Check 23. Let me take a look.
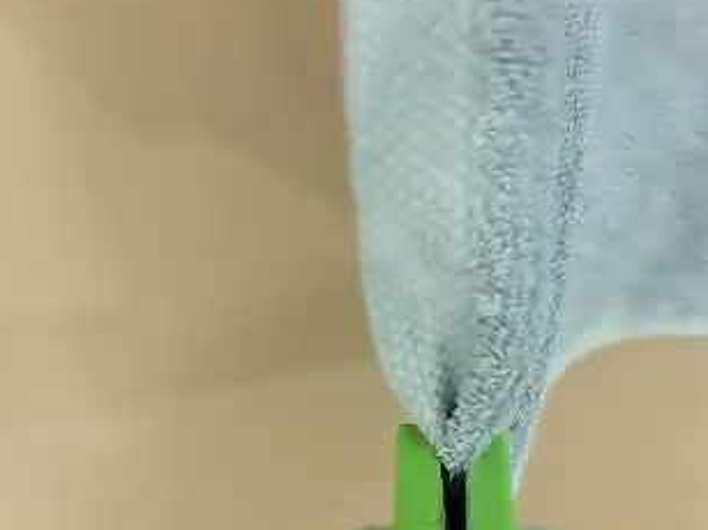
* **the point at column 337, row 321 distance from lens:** 232 mm
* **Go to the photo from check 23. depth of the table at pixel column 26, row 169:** 209 mm
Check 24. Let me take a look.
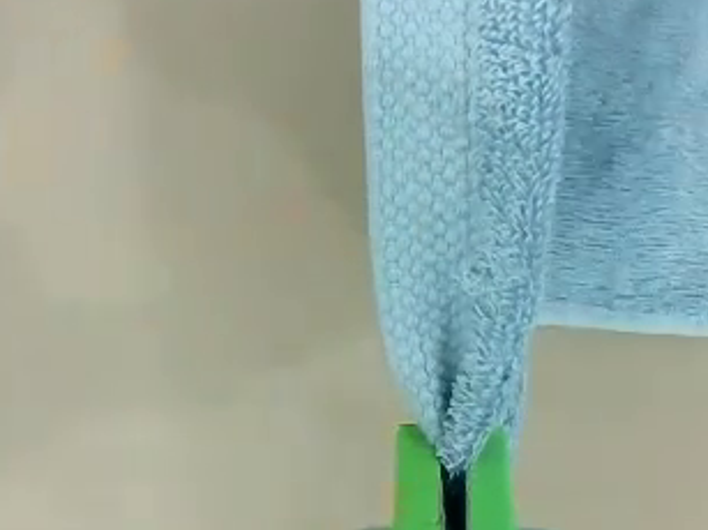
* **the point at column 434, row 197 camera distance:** 131 mm
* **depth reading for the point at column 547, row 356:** 245 mm
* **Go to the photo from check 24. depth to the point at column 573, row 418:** 252 mm
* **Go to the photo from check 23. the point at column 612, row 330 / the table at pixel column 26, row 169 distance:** 171 mm
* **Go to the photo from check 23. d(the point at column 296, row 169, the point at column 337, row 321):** 46 mm
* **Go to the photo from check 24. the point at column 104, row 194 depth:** 243 mm
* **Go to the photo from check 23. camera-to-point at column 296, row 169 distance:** 212 mm
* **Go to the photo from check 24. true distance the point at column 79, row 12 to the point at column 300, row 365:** 125 mm
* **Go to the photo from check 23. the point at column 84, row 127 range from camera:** 205 mm
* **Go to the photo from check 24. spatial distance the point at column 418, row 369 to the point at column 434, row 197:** 28 mm
